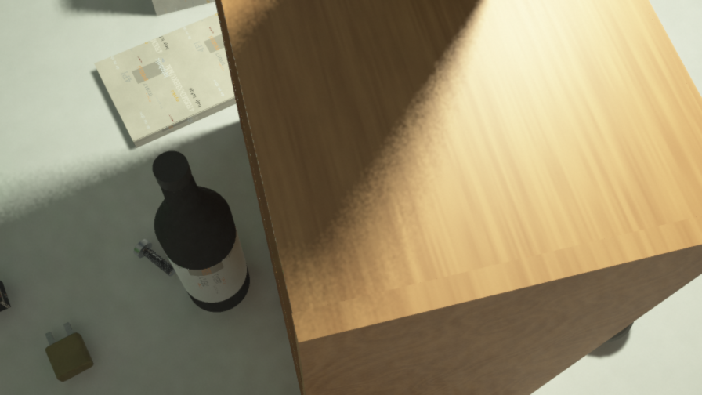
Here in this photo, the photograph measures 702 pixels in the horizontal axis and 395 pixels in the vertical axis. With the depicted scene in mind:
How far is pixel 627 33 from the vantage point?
412mm

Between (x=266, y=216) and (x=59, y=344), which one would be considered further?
(x=59, y=344)

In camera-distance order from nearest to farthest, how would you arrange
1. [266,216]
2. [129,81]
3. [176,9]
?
[266,216]
[129,81]
[176,9]

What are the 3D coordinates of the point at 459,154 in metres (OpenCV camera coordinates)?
(0.056, -0.022, 0.374)

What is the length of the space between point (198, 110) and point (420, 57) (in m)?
0.610

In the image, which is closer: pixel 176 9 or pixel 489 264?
pixel 489 264

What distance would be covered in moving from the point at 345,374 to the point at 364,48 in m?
0.188

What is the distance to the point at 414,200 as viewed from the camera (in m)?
0.362

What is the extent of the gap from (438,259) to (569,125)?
0.107 meters

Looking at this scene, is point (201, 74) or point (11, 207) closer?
point (11, 207)

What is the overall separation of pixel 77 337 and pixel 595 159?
651 millimetres

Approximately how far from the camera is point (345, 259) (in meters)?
0.348

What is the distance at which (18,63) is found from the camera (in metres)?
1.002

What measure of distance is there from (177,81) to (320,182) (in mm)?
668

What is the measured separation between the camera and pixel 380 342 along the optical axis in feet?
1.220

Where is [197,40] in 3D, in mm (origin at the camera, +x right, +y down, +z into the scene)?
(-215, -220, 1007)

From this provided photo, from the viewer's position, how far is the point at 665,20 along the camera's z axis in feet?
3.512

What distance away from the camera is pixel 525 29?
16.17 inches

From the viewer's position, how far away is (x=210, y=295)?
800 millimetres

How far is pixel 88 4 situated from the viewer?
1050 millimetres

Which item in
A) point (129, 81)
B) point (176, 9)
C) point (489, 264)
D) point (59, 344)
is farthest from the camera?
point (176, 9)

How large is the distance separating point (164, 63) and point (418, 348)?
2.312ft

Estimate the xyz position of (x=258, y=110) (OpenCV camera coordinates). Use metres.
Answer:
(-0.049, -0.046, 0.382)
